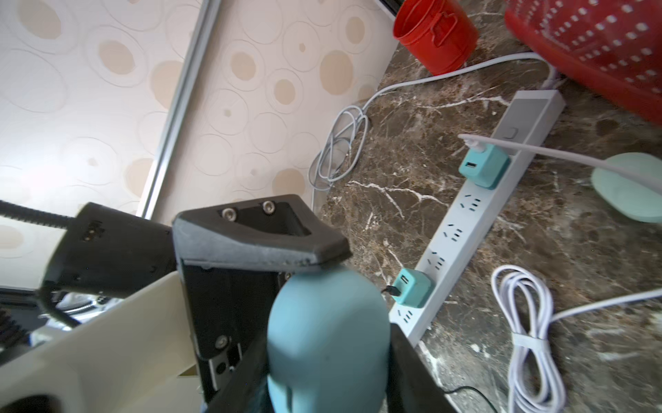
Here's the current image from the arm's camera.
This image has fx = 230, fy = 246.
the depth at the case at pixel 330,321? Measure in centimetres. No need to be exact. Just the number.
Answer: 7
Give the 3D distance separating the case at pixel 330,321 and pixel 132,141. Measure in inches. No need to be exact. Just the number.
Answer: 27
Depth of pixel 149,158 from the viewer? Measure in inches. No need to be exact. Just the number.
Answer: 22
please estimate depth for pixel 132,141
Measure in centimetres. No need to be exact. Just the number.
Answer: 54
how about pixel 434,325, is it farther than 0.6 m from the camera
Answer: no
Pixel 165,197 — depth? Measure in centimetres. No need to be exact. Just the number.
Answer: 61
